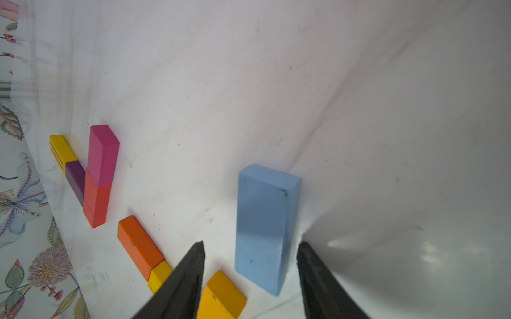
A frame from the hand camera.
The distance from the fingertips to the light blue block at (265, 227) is 0.8 in.
